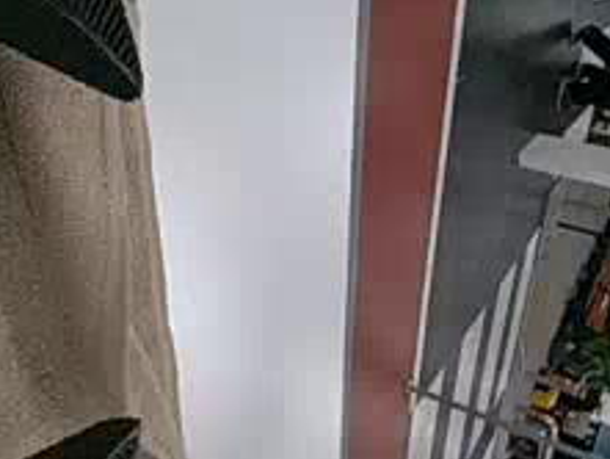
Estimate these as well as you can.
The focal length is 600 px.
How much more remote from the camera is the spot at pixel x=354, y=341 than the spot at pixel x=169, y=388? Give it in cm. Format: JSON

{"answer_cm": 239.3}

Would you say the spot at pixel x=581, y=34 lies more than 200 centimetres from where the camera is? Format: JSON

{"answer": true}

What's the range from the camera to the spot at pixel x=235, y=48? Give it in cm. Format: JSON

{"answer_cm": 32.3}

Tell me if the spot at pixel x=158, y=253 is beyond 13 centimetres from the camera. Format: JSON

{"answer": true}

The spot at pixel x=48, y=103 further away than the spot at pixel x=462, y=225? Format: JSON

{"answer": false}

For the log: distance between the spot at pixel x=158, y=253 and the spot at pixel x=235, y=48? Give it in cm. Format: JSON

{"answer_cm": 11.4}

